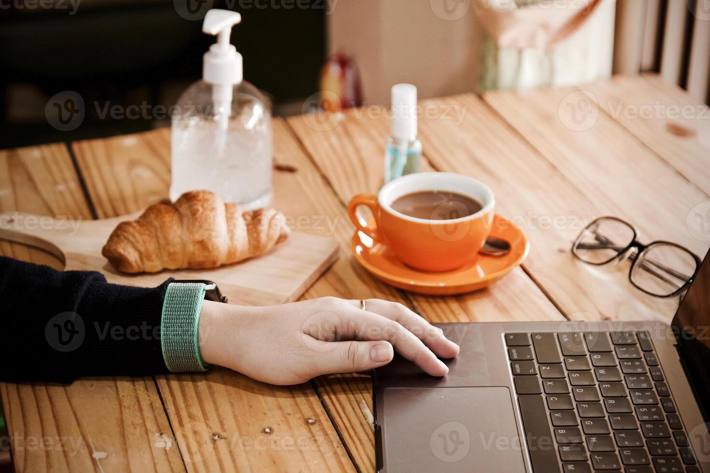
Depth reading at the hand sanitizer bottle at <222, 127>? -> 102.4 centimetres
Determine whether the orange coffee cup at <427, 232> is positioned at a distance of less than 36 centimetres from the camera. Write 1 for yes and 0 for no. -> 0
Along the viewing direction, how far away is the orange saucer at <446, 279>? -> 89.6 centimetres
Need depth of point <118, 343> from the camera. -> 80.9 centimetres
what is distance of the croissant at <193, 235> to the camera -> 90.0 centimetres
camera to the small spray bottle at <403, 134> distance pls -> 99.8 centimetres
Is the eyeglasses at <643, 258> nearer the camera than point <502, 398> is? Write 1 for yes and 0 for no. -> 0
